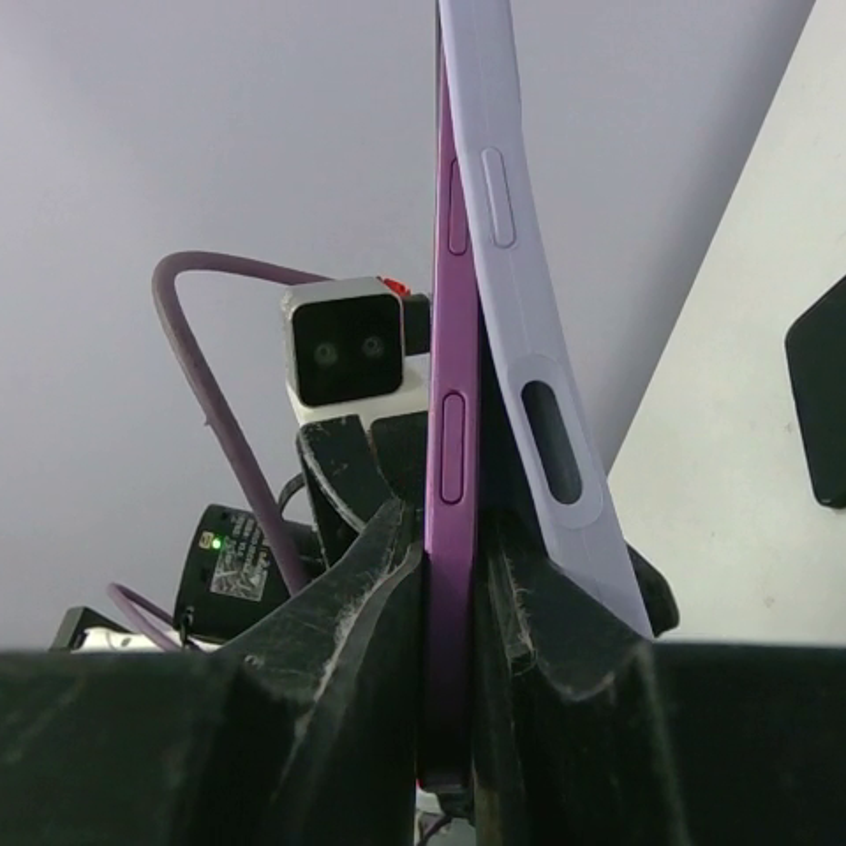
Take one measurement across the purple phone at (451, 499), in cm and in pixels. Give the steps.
Physical size ≈ 9.5 cm
Opposite edges: (443, 788), (460, 186)
Size in the image = √((460 - 443)² + (788 - 186)²) = 602 px
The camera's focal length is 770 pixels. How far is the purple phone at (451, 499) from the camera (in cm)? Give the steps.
Distance = focal length · physical size / size in the image = 770 · 9.5 / 602 = 12.2 cm
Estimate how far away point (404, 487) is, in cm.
25.3
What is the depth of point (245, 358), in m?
0.719
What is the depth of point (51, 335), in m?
0.686
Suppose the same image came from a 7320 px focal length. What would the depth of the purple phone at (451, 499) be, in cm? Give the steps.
Distance = focal length · physical size / size in the image = 7320 · 9.5 / 602 = 115.5 cm
